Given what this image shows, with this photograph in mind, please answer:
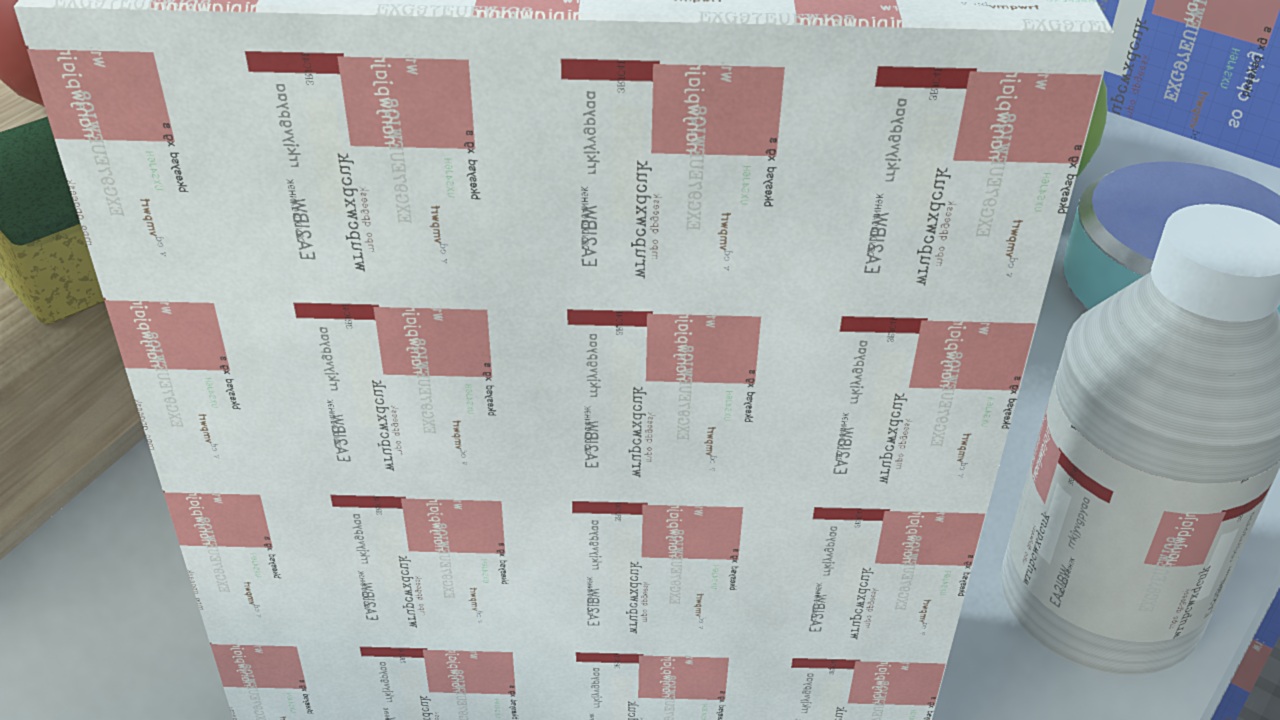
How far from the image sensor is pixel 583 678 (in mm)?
315

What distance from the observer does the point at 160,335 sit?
24.9 cm

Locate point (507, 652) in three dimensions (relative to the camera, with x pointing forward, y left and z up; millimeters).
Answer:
(309, 31, -68)

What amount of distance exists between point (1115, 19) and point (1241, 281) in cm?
69.3

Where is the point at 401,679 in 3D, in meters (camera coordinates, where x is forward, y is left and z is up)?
(0.316, 0.057, -0.077)

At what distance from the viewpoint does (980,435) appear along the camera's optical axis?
0.262m

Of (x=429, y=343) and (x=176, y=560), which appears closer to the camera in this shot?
(x=429, y=343)

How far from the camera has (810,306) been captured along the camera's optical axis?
24.2 centimetres

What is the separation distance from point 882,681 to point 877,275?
12.0 centimetres

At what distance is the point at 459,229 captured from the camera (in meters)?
0.232

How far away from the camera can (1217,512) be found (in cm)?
32.9

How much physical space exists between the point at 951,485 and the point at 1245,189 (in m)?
0.299

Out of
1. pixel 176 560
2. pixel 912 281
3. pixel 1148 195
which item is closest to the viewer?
pixel 912 281

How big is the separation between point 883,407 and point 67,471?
0.278 metres

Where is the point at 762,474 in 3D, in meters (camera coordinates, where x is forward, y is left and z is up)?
(0.270, -0.025, -0.023)

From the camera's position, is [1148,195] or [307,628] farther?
[1148,195]

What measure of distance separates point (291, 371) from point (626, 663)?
0.110 metres

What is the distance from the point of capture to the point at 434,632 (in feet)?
1.000

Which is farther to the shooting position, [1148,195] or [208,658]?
[1148,195]

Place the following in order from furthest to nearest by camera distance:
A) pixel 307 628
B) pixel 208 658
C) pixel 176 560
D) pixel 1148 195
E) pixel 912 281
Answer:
pixel 1148 195
pixel 176 560
pixel 208 658
pixel 307 628
pixel 912 281

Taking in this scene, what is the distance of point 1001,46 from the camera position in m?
0.208

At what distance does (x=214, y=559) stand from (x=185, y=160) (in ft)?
0.338

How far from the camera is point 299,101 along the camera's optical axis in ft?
0.711
